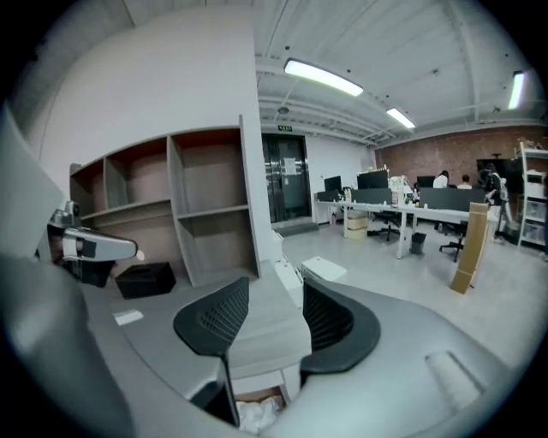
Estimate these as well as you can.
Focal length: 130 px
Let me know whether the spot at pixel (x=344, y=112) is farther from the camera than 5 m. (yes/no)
no
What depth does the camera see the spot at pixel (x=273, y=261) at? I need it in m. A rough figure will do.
around 0.6 m
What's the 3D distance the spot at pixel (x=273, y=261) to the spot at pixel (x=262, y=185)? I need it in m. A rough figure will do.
around 0.4 m
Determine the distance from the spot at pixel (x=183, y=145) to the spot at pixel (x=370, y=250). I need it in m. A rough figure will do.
around 2.6 m
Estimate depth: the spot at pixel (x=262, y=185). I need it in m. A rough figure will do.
around 0.6 m
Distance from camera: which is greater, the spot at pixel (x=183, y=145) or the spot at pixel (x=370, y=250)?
the spot at pixel (x=370, y=250)
